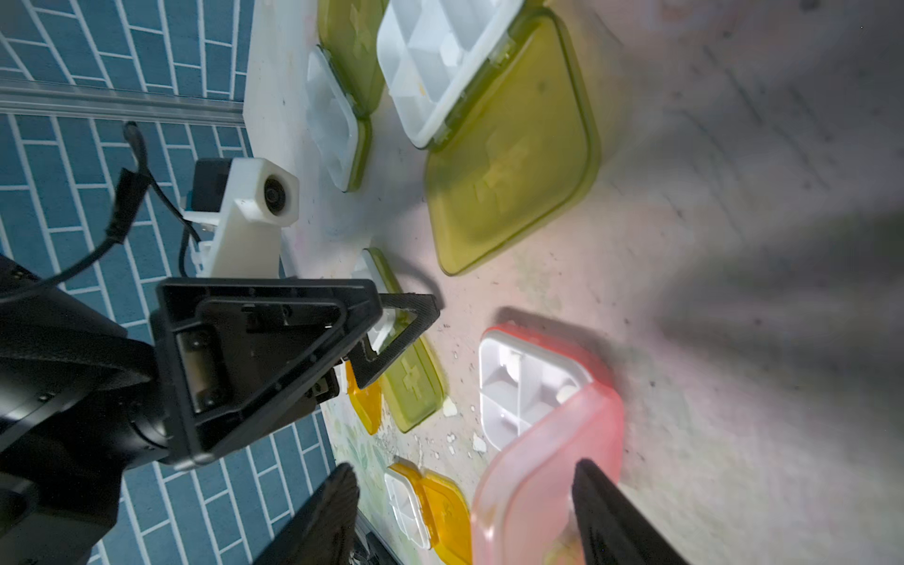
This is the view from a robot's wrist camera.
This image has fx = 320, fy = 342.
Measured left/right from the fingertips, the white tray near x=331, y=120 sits 10 cm to the left.
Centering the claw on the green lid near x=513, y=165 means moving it 2 cm to the right and 7 cm up.
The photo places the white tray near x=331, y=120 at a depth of 26 cm.
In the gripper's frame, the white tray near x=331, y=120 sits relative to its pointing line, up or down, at 9 cm up.
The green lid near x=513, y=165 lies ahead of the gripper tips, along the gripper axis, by 9 cm.
